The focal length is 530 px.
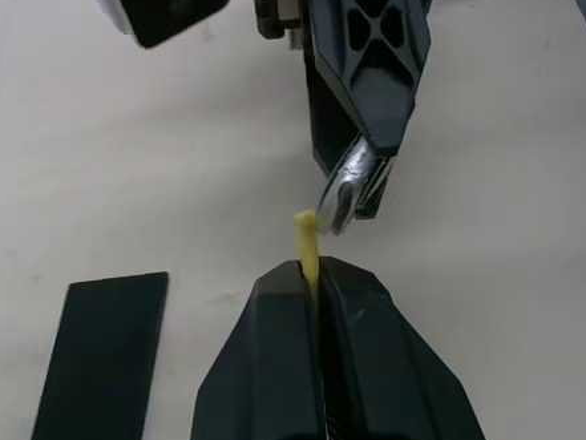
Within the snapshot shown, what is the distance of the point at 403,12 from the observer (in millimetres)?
130

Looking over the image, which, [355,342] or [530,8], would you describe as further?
[530,8]

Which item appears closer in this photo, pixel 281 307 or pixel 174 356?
pixel 281 307

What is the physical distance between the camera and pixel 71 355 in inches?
9.58

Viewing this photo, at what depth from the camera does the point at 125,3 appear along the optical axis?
171mm

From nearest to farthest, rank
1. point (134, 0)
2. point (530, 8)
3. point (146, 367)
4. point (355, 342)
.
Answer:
point (355, 342) → point (134, 0) → point (146, 367) → point (530, 8)

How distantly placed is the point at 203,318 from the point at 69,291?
8.3cm

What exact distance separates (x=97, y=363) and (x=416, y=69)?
19.3 centimetres

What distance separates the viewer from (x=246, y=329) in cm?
7.7

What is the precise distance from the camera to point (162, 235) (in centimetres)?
27.1

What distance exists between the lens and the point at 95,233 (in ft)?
0.943

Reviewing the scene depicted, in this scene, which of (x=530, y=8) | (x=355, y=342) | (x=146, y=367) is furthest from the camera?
(x=530, y=8)

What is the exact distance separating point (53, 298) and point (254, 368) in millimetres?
240

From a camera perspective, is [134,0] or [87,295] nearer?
[134,0]

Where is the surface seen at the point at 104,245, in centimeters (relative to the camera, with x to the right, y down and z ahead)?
(-10.4, 1.4, 28.0)

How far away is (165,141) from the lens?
31.1 cm

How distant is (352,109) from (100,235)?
0.666ft

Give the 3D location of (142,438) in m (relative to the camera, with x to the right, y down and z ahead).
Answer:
(-0.063, 0.091, 0.213)

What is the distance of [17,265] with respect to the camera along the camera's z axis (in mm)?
293

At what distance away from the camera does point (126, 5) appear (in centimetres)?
17.2

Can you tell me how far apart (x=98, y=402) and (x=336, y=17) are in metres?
0.188

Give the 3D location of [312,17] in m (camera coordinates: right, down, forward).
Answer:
(0.005, -0.054, 0.139)
